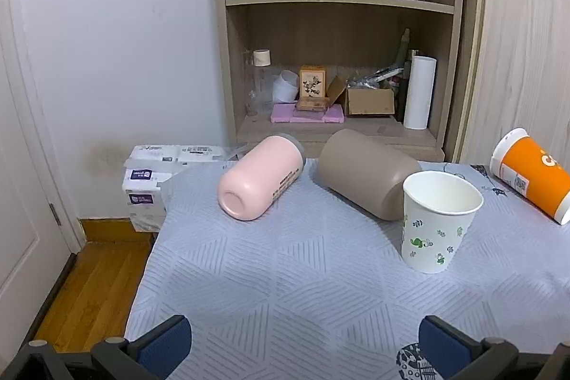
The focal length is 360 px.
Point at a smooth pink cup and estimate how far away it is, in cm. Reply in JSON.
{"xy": [247, 189], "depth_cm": 35.7}
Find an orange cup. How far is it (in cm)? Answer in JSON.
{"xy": [521, 161], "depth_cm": 40.9}
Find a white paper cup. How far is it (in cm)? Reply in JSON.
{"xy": [449, 195], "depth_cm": 32.2}
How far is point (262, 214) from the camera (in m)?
0.390
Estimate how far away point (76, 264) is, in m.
1.338
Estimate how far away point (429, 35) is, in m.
0.712
